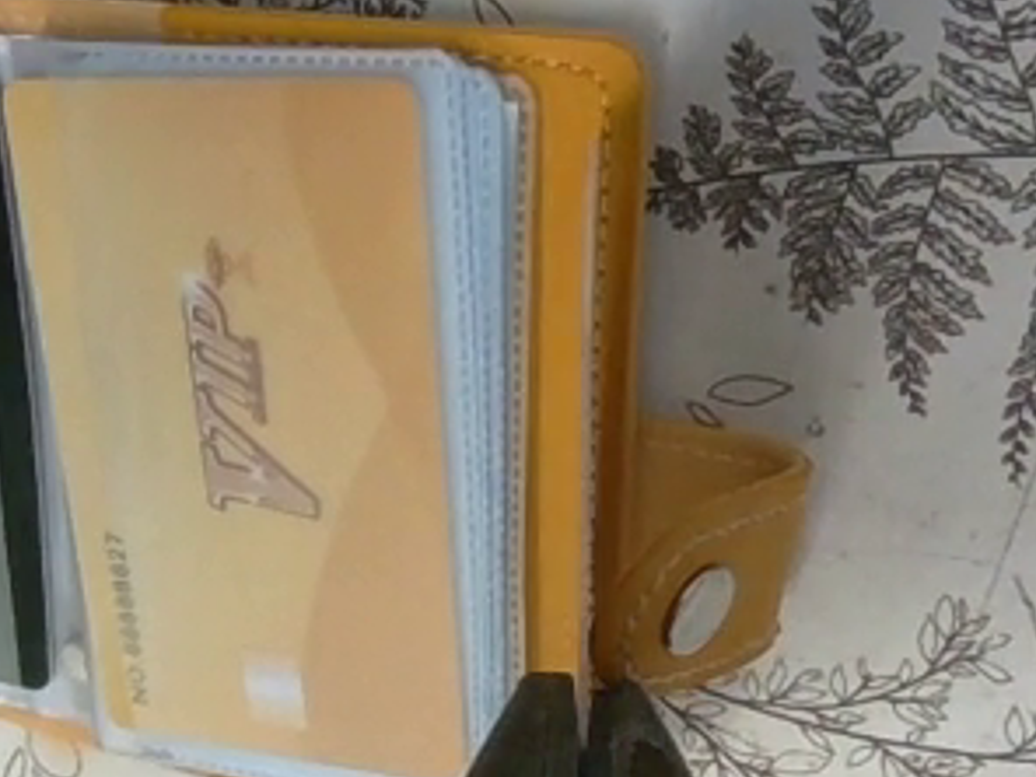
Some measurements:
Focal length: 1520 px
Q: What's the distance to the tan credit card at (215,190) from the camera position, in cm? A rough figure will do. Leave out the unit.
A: 17
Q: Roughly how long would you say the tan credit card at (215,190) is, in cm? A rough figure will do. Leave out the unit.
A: 9
